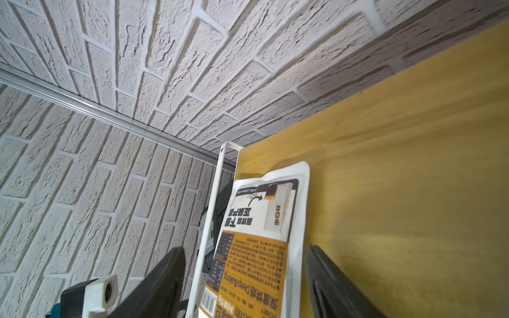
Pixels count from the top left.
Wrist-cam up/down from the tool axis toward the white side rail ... down
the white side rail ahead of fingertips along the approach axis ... 2.6 cm
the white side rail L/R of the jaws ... left
